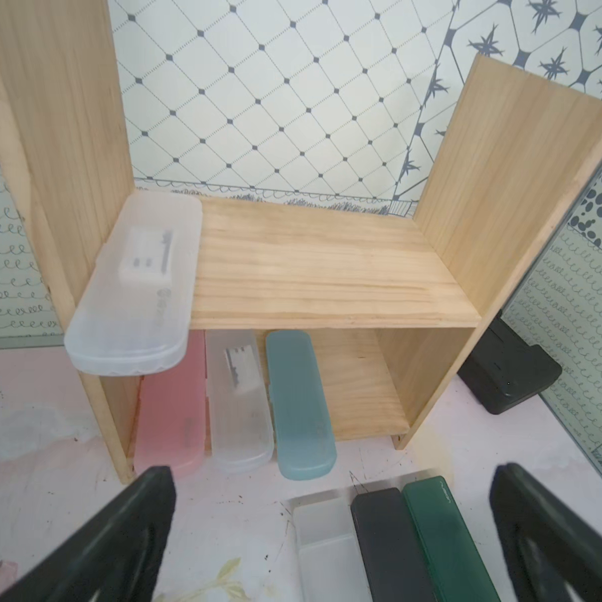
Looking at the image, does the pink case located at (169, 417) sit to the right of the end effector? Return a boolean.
False

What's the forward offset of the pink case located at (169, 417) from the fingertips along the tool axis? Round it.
24 cm

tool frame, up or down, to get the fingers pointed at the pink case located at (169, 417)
Down

